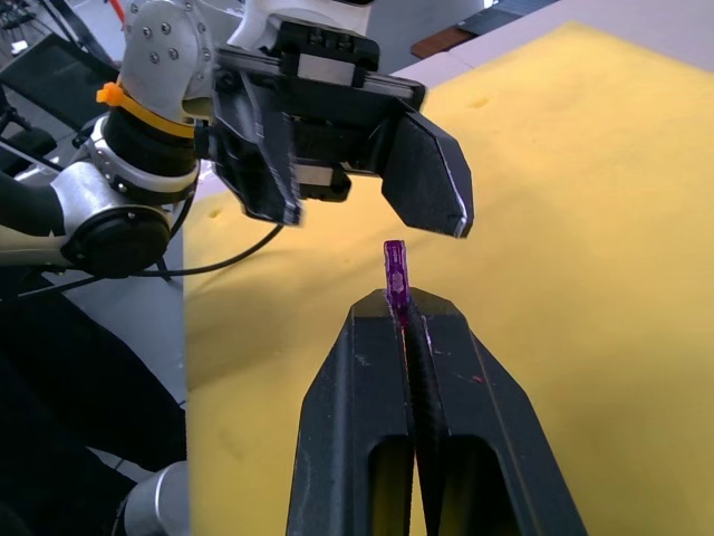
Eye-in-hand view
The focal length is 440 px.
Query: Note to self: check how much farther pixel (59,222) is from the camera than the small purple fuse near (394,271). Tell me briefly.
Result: Estimated 0.172 m.
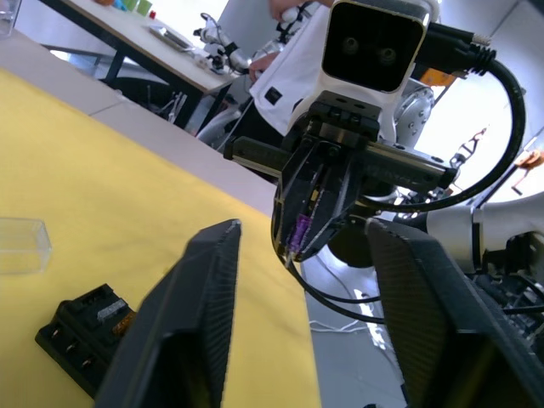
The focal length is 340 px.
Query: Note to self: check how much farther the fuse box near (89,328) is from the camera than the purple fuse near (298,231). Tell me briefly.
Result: Estimated 0.077 m.
